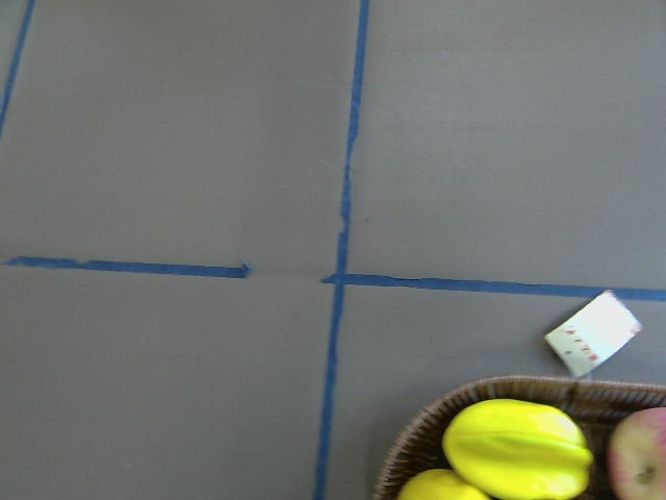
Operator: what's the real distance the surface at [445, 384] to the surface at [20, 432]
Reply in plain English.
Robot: Straight-line distance, the surface at [445, 384] to the surface at [20, 432]: 0.382 m.
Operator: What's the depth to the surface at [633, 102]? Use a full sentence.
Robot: The surface at [633, 102] lies at roughly 0.471 m from the camera.
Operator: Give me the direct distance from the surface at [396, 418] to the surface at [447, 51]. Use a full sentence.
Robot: From the surface at [396, 418] to the surface at [447, 51] it is 0.360 m.
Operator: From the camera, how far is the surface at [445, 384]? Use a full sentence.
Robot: In camera coordinates, the surface at [445, 384] has a depth of 0.423 m.
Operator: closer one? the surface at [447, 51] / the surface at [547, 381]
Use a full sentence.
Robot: In this photo, of the surface at [447, 51] and the surface at [547, 381], the one closer to the camera is the surface at [547, 381].
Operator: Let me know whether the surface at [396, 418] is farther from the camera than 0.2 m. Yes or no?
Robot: yes
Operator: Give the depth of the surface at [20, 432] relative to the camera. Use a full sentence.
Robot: The distance from the camera to the surface at [20, 432] is 0.429 m.
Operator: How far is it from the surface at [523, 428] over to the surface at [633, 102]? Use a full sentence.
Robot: A string stretched from the surface at [523, 428] to the surface at [633, 102] would measure 0.341 m.
